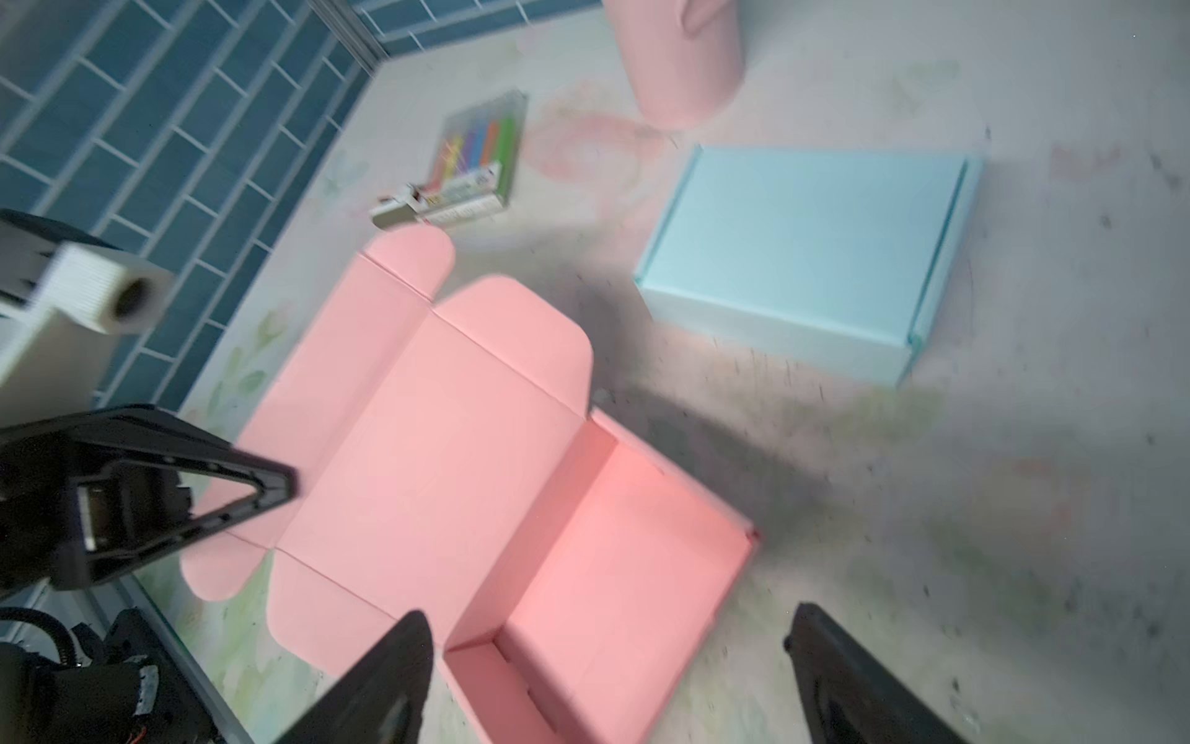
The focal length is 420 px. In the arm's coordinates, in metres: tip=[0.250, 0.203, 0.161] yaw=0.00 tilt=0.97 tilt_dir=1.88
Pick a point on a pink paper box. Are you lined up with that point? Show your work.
Pink paper box: at (485, 507)
Where the gripper would land if lowered vertically: (713, 613)
Gap right in the image ≈ -0.107 m
Gap up in the image ≈ 0.048 m
Image right, in the arm's axes = (cos(yaw), sin(yaw)) = (cos(0.00), sin(0.00)) = (1.000, 0.000)
Image up, in the arm's axes = (-sin(yaw), cos(yaw)) = (0.000, 1.000)
Move = gap right × image right + gap up × image up = -0.107 × (1.000, 0.000) + 0.048 × (0.000, 1.000) = (-0.107, 0.048) m
Goal = tip + move = (0.250, 0.203) + (-0.107, 0.048) = (0.143, 0.251) m
Distance to move = √((-0.107)² + 0.048²) = 0.117 m
Lined up (within 0.02 m)? 0.117 ≥ 0.02, so no
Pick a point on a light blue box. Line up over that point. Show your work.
Light blue box: at (799, 256)
Where the gripper would land if lowered vertically: (713, 613)
Gap right in the image ≈ 0.070 m
Gap up in the image ≈ 0.160 m
Image right, in the arm's axes = (cos(yaw), sin(yaw)) = (cos(0.00), sin(0.00)) = (1.000, 0.000)
Image up, in the arm's axes = (-sin(yaw), cos(yaw)) = (0.000, 1.000)
Move = gap right × image right + gap up × image up = 0.070 × (1.000, 0.000) + 0.160 × (0.000, 1.000) = (0.070, 0.160) m
Goal = tip + move = (0.250, 0.203) + (0.070, 0.160) = (0.320, 0.363) m
Distance to move = √(0.070² + 0.160²) = 0.175 m
Already lined up (within 0.02 m)? 0.175 ≥ 0.02, so no
